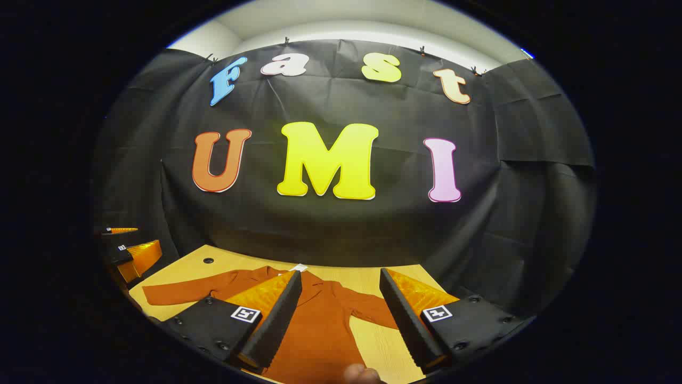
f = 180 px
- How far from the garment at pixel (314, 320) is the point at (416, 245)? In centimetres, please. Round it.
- The distance is about 55 cm.
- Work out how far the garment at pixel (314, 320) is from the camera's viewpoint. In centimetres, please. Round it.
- Depth: 35 cm.
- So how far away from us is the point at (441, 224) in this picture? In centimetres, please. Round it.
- It's about 66 cm away.
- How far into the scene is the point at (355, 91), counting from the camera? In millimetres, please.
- Close to 590 mm.
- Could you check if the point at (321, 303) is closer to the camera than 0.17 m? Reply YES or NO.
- NO.
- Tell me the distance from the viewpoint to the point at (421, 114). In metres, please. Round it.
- It's roughly 0.60 m from the lens.
